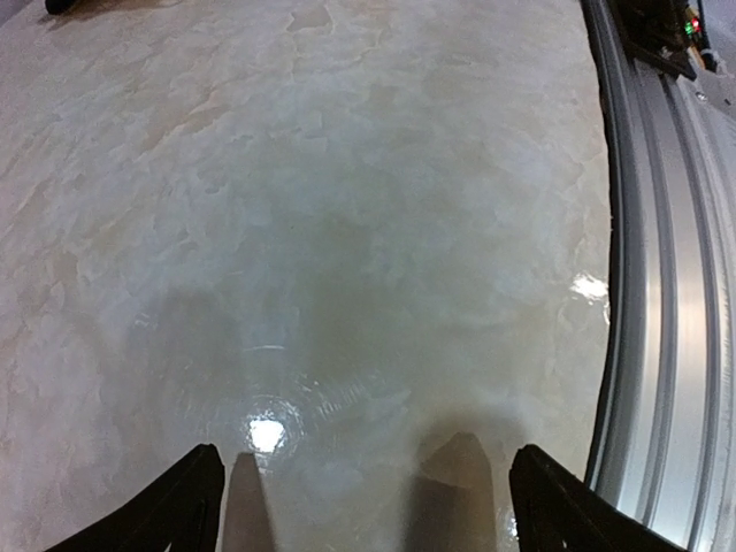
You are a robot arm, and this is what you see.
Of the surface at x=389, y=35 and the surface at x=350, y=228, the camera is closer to the surface at x=350, y=228.
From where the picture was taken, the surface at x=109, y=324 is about 12.6 centimeters away.
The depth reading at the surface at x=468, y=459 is 10.8 centimeters.
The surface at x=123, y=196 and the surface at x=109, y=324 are 6.2 centimeters apart.
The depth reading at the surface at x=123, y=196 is 15.3 centimeters.
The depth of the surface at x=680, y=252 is 14.3 centimeters.
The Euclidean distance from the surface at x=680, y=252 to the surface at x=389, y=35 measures 20.2 centimeters.
